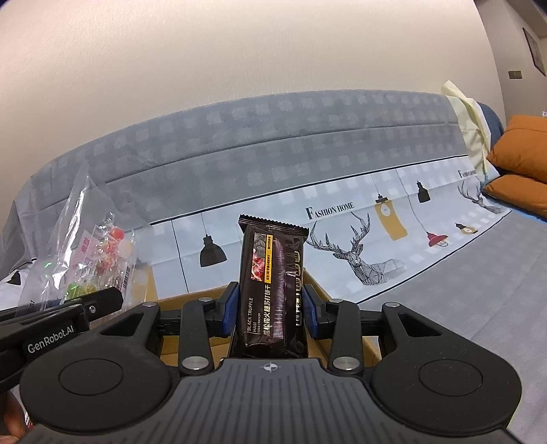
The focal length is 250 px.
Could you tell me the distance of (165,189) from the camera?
0.54 metres

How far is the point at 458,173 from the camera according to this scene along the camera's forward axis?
72.1cm

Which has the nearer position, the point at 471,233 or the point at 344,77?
the point at 471,233

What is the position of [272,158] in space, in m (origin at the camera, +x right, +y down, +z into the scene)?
(0.002, -0.169, 0.593)

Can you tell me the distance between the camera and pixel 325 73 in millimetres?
727

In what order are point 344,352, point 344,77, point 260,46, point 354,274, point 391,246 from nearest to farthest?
point 344,352 < point 354,274 < point 391,246 < point 260,46 < point 344,77

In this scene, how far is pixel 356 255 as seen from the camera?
1.849 feet

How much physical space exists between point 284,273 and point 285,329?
28 millimetres

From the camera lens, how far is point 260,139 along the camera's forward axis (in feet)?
1.93

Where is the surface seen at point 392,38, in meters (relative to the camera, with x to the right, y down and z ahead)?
(0.505, -0.794, 0.748)

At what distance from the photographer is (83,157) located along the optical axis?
1.629ft

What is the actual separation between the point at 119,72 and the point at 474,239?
1151 millimetres

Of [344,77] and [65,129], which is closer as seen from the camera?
[65,129]

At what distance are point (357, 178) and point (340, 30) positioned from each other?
59.7 centimetres

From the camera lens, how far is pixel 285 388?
4.9 cm

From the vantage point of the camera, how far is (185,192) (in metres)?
0.55

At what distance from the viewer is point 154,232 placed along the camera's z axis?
1.724 ft

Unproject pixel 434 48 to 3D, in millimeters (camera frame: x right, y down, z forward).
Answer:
(780, -867, 800)

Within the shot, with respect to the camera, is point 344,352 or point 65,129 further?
point 65,129

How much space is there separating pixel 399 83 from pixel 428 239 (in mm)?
635

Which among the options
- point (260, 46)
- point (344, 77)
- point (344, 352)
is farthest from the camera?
point (344, 77)

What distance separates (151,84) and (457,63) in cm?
141.8

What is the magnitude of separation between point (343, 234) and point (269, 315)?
0.51 meters
